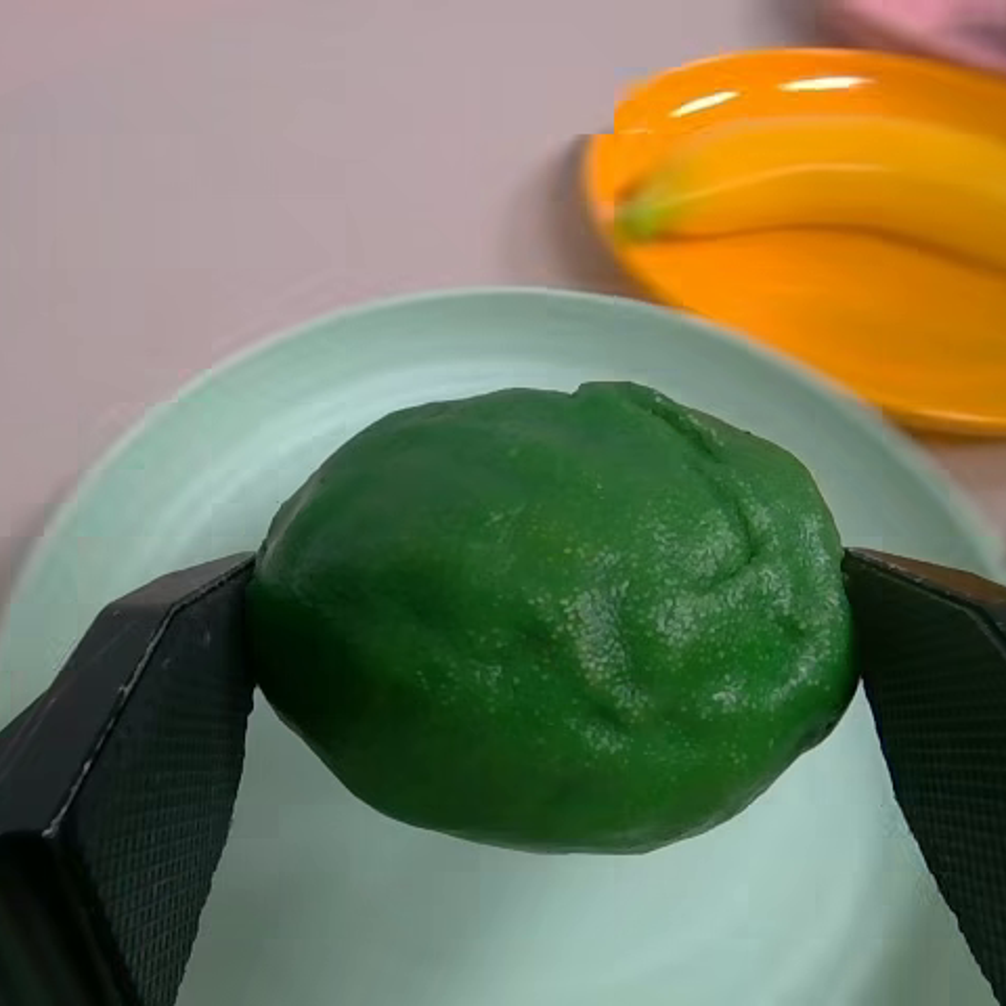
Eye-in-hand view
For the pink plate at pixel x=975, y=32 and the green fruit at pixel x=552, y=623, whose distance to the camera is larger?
The pink plate is further.

